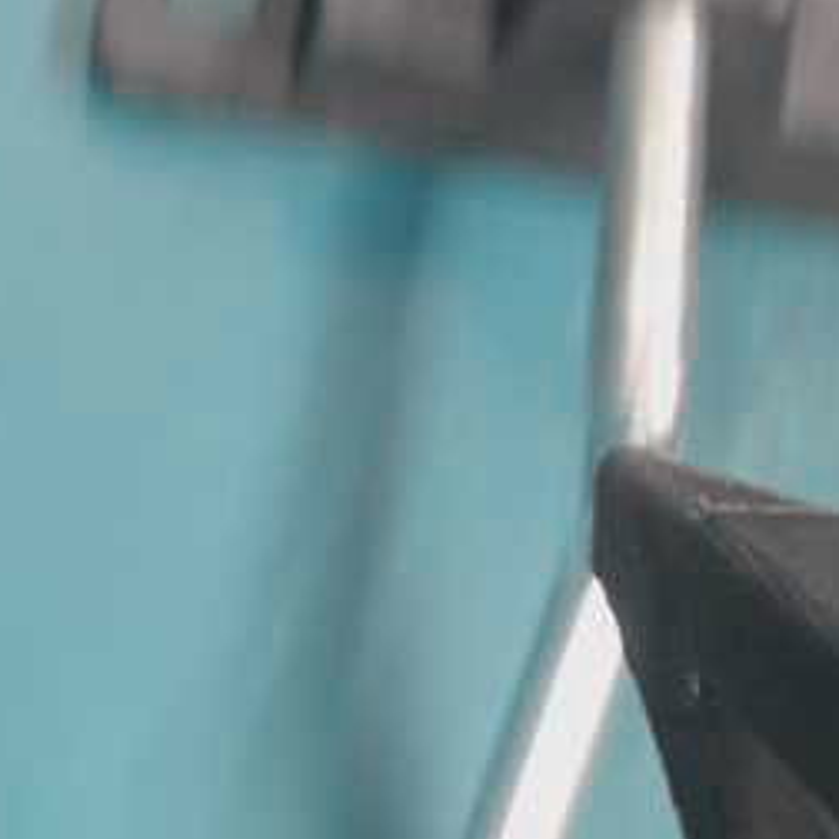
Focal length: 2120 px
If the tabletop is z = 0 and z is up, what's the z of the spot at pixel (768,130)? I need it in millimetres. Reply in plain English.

It's 23 millimetres up.

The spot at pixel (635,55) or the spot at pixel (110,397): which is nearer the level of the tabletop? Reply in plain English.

The spot at pixel (110,397) is lower.

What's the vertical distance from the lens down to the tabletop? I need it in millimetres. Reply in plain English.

It's 259 millimetres up.

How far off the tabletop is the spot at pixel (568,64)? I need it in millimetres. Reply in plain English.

It's 29 millimetres up.

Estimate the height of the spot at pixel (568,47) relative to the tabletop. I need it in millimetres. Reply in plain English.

Its height is 32 millimetres.

